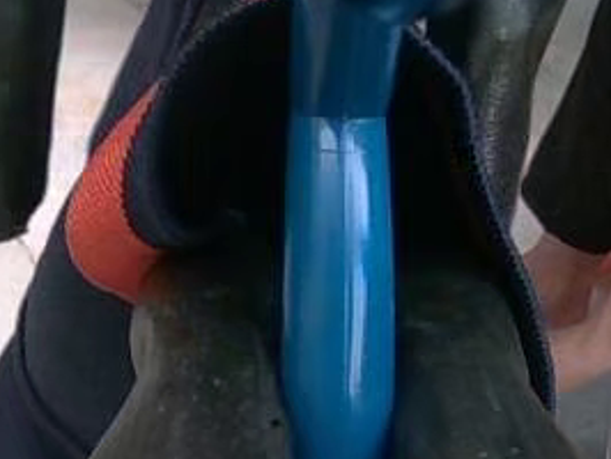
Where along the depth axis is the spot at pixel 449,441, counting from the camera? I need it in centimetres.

6.2

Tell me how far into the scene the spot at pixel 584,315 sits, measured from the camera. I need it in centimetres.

96.0

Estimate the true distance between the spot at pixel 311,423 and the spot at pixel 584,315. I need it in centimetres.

94.1

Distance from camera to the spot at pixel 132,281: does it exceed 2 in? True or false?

true

